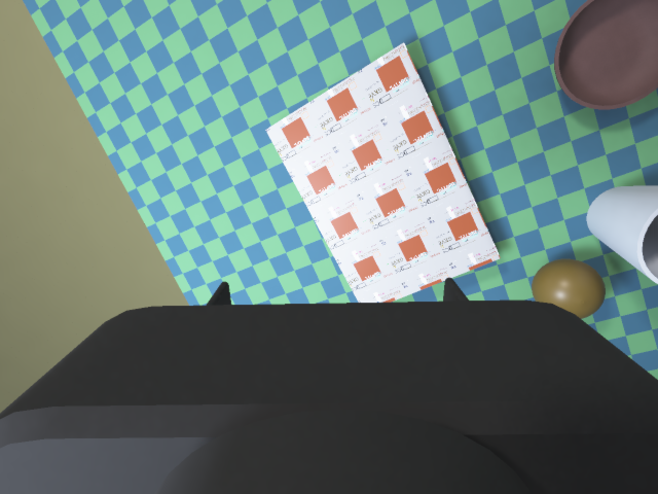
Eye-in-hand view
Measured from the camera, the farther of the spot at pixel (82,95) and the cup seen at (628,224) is the spot at pixel (82,95).
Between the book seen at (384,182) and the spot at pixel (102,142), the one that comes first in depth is the book seen at (384,182).
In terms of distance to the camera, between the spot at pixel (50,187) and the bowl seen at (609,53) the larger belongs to the spot at pixel (50,187).
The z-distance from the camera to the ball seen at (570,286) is 11.7 inches.
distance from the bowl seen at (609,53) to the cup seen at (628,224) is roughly 5.9 inches
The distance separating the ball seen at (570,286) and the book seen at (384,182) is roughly 7.3 inches.
